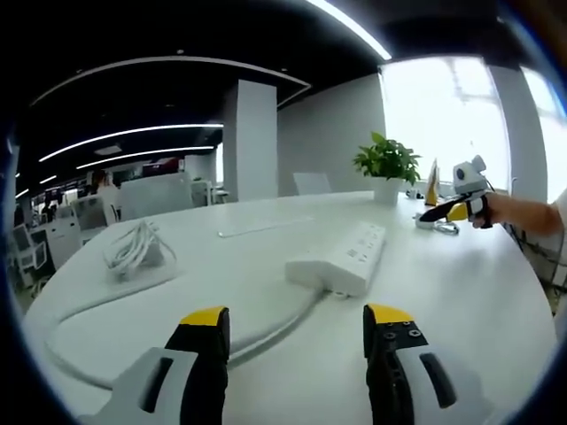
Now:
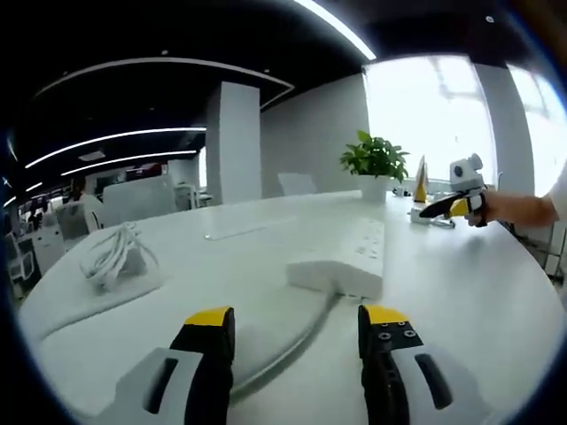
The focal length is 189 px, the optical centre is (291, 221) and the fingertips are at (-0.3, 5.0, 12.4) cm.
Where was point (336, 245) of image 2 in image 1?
[330, 247]
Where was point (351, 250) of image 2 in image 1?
[343, 252]
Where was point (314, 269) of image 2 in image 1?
[307, 268]
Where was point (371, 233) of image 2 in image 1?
[368, 237]
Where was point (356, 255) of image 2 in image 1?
[346, 258]
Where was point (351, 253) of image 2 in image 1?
[342, 256]
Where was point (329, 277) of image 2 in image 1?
[319, 276]
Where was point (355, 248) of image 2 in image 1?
[347, 251]
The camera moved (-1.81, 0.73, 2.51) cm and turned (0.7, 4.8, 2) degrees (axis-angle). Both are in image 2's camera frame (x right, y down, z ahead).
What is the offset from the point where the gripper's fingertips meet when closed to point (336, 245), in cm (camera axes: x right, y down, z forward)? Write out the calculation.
Match in image 1: (330, 247)
Lens distortion: small
Corrected for the turn = (330, 247) rotated by (-0.7, -4.8, -2) degrees = (315, 248)
Disparity in x = 315 - 336 = -21 px
Pixels from centre = 315 - 291 = 24 px
Depth = (focal length × move right - pixels from centre × move ahead) / disparity = (189 × (-1.81) - 24 × 2.51) / (-21) = (-342.09 - 60.24) / (-21) = -402.33 / (-21) = 19.2 cm
Right of the camera = (x - centre x) × depth / focal length = (336 - 291) × 19.2 / 189 = 4.6 cm
Down from the camera = (y - centre y) × depth / focal length = (245 - 221) × 19.2 / 189 = 2.4 cm
Offset = (right, down, depth) - fingertips = (4.6, 2.4, 19.2) - (-0.3, 5.0, 12.4) = (4.9, -2.6, 6.8) cm
Between the fingers? no
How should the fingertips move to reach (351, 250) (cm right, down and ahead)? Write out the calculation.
Match in image 1: (343, 252)
Lens distortion: small
Corrected for the turn = (343, 252) rotated by (-0.7, -4.8, -2) degrees = (327, 252)
Disparity in x = 327 - 351 = -24 px
Pixels from centre = 327 - 291 = 36 px
Depth = (focal length × move right - pixels from centre × move ahead) / disparity = (189 × (-1.81) - 36 × 2.51) / (-24) = (-342.09 - 90.36) / (-24) = -432.45 / (-24) = 18.0 cm
Right of the camera ≈ 5.9 cm
Down from the camera ≈ 2.8 cm
Offset = (right, down, depth) - fingertips = (5.9, 2.8, 18.0) - (-0.3, 5.0, 12.4) = (6.2, -2.2, 5.6) cm
Between the fingers? no
